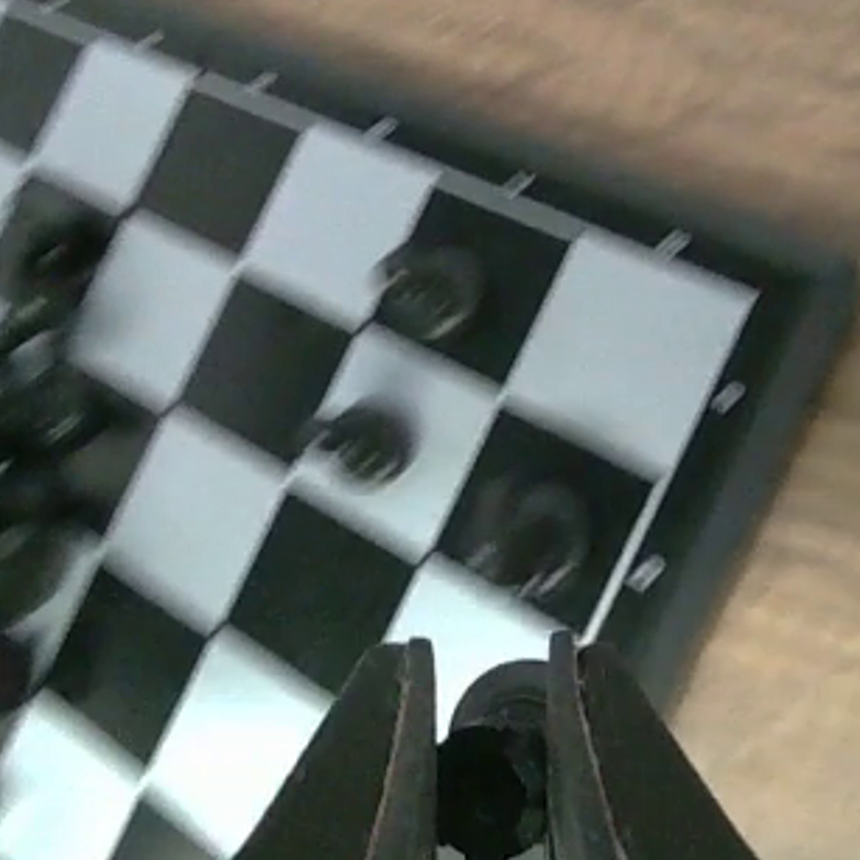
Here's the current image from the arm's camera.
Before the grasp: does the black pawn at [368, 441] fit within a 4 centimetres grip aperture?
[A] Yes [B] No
[A]
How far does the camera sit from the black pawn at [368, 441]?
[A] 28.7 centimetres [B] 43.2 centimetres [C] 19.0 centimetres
[C]
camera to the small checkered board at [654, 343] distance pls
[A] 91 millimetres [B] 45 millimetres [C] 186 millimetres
[C]
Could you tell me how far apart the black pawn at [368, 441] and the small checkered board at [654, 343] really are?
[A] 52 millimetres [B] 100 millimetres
[A]
